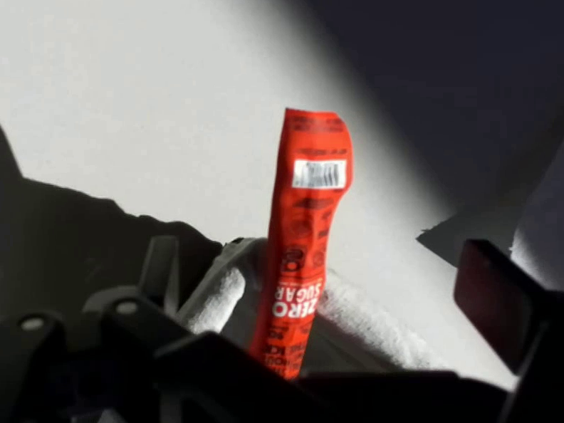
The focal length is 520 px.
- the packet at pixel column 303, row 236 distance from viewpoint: 20.7 centimeters
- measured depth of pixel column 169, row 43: 28.9 centimeters
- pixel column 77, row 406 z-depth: 11.1 centimeters
